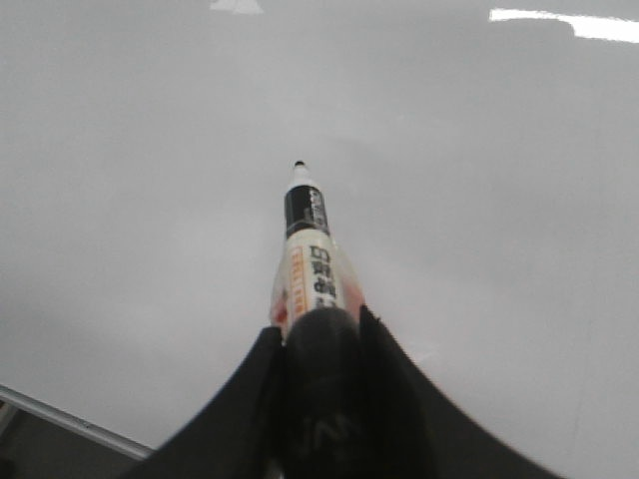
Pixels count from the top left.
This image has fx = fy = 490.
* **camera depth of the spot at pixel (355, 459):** 6.4cm
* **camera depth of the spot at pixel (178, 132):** 30.5cm
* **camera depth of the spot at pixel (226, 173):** 30.2cm
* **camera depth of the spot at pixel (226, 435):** 7.1cm
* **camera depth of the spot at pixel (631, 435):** 26.1cm
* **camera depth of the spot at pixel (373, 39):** 24.6cm
